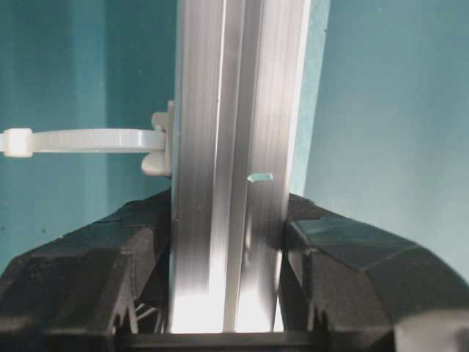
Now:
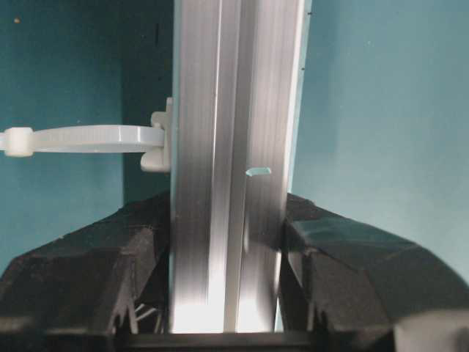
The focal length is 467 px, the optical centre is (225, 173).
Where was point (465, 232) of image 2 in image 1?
[458, 171]
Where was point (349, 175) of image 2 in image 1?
[364, 120]
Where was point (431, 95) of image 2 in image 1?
[435, 55]
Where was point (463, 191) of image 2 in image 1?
[458, 136]
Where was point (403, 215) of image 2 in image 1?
[407, 155]
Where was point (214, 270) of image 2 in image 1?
moved
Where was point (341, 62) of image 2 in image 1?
[362, 25]
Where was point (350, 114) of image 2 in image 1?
[367, 69]
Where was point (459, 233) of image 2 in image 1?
[453, 172]
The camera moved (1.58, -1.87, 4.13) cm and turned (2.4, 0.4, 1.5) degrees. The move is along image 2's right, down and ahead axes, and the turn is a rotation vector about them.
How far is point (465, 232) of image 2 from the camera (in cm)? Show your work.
Same point in image 1: (458, 171)
Lens distortion: small
Corrected for the turn = (458, 171) rotated by (-2.4, -0.4, -1.5) degrees = (454, 185)
Parallax in y = 185 − 232 = -47 px
Pixels from centre = 185 − 173 = 12 px
Depth = (focal length × move down − pixels from centre × move ahead) ÷ parallax = (467 × (-1.87) − 12 × 4.13) ÷ (-47) = (-873.29 − 49.56) ÷ (-47) = -922.85 ÷ (-47) = 19.6 cm
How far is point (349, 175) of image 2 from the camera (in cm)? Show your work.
Same point in image 1: (364, 120)
Lens distortion: small
Corrected for the turn = (364, 120) rotated by (-2.4, -0.4, -1.5) degrees = (359, 136)
Parallax in y = 136 − 175 = -39 px
Pixels from centre = 136 − 173 = -37 px
Depth = (focal length × move down − pixels from centre × move ahead) ÷ parallax = (467 × (-1.87) − (-37) × 4.13) ÷ (-39) = (-873.29 − (-152.81)) ÷ (-39) = -720.48 ÷ (-39) = 18.5 cm
